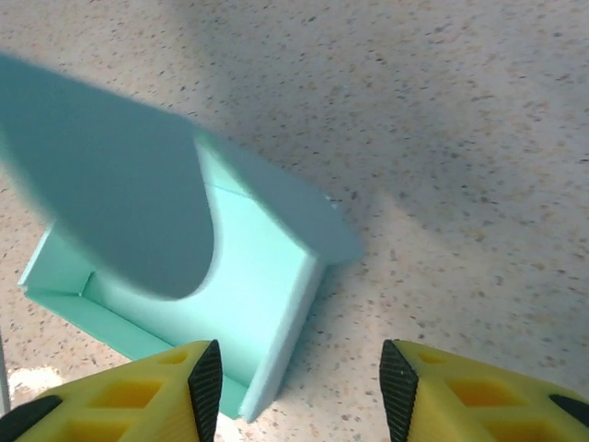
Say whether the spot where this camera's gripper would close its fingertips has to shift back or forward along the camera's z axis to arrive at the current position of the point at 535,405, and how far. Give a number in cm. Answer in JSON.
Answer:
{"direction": "back", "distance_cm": 3.4}

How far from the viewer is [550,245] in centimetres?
17.1

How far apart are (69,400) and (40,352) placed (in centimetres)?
22.2

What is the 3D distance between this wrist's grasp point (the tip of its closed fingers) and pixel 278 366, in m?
0.08

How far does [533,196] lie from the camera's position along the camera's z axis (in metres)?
0.18

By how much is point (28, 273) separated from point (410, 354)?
0.728 ft

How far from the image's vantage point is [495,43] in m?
0.21

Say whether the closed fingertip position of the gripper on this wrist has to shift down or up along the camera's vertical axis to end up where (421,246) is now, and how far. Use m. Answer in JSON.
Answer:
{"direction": "up", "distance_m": 0.023}

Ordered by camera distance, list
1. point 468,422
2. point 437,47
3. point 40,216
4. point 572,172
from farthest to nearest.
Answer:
1. point 40,216
2. point 437,47
3. point 572,172
4. point 468,422

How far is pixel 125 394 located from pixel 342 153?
17.4 cm

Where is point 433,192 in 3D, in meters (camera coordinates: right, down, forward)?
(0.074, -0.017, 0.193)

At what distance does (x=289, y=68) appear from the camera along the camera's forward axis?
0.24 metres

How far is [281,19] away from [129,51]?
0.432ft

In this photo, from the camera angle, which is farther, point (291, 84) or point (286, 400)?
point (291, 84)

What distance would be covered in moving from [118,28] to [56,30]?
0.07 meters

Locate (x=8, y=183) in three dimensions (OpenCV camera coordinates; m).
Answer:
(-0.232, -0.033, 0.289)

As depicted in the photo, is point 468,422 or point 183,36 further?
point 183,36

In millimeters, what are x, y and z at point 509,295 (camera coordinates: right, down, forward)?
(101, 33, 170)

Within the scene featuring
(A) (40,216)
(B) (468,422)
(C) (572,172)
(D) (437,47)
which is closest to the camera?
(B) (468,422)

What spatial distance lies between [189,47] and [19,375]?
258 millimetres

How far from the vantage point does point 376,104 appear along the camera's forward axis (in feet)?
0.71

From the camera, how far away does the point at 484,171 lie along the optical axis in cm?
18.9

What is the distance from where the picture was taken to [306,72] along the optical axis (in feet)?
0.78

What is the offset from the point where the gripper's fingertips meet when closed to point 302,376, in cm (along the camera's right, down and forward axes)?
(0.2, 4.4, 9.2)

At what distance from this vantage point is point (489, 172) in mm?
188

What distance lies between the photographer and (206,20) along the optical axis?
0.28 metres

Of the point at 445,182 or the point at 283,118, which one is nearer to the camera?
the point at 445,182
